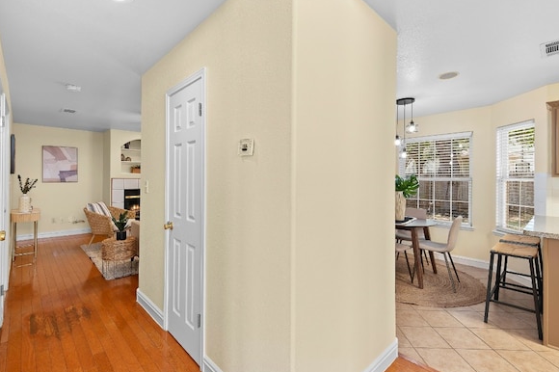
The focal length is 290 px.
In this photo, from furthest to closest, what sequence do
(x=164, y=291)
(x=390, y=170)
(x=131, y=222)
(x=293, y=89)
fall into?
(x=131, y=222) → (x=164, y=291) → (x=390, y=170) → (x=293, y=89)

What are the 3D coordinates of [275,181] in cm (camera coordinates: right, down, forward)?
(-2, -2, 151)

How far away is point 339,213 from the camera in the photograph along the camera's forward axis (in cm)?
169

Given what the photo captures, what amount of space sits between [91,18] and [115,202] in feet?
17.5

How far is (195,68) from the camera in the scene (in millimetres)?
2212

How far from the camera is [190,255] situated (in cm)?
225

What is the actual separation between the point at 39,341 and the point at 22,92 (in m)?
3.22

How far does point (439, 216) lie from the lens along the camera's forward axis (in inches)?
202

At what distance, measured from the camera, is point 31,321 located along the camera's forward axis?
2713 mm

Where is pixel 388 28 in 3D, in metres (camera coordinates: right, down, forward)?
(0.80, -1.15, 2.14)

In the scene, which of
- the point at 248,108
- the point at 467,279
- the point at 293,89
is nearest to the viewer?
the point at 293,89

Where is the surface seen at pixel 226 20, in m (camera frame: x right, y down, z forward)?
(-0.33, -1.05, 1.86)

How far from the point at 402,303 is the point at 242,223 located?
94.3 inches

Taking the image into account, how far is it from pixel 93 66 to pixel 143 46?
0.83 meters

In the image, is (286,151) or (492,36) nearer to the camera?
(286,151)

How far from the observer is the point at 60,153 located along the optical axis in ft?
21.0

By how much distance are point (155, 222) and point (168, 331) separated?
986 millimetres

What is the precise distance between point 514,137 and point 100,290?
5733 mm

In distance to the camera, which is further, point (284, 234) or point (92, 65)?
point (92, 65)

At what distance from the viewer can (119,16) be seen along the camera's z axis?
2.09m

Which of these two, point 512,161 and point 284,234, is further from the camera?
point 512,161

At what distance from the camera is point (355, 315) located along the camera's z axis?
1.81 meters

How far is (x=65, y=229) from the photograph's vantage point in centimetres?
652
